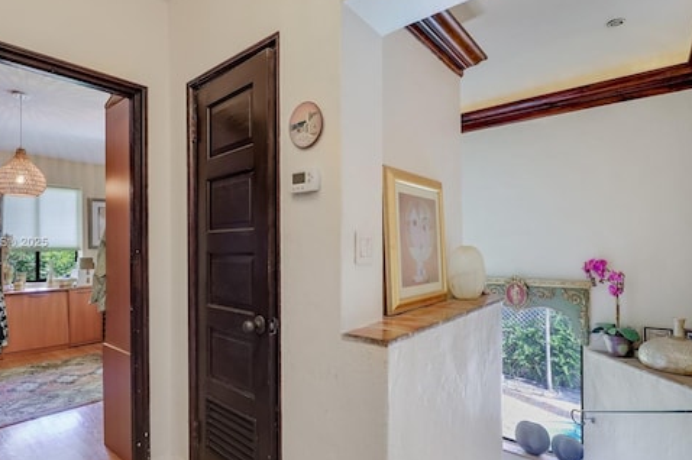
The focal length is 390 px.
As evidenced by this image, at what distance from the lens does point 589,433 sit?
10.9 ft

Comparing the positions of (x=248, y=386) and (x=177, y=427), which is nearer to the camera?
(x=248, y=386)

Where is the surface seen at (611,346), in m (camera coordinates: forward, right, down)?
(3.17, 2.10, 0.93)

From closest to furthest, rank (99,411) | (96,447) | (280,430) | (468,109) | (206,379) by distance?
(280,430), (206,379), (96,447), (99,411), (468,109)

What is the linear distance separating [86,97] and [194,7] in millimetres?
2024

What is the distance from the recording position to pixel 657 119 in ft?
10.6

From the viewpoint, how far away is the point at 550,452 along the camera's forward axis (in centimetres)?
358

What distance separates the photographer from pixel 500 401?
2463mm

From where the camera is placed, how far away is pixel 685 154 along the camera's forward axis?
313 centimetres

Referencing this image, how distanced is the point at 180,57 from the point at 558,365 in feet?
12.8

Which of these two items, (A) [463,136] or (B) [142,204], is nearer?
(B) [142,204]

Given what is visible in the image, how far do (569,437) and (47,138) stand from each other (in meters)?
6.40

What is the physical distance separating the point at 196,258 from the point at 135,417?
3.05 feet

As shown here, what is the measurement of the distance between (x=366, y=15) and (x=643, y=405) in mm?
3176

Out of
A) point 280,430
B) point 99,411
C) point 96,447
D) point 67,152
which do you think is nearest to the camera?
point 280,430

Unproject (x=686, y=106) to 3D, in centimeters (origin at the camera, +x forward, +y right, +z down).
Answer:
(314, 259, -94)

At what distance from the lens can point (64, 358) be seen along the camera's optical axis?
175 inches

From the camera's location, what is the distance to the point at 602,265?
3358 millimetres

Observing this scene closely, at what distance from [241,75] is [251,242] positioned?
77 cm

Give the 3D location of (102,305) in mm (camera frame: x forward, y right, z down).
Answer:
(2422, -1598, 498)

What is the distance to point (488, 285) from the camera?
4.02 meters

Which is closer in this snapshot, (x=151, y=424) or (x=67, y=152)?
(x=151, y=424)

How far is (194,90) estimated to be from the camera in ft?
6.67
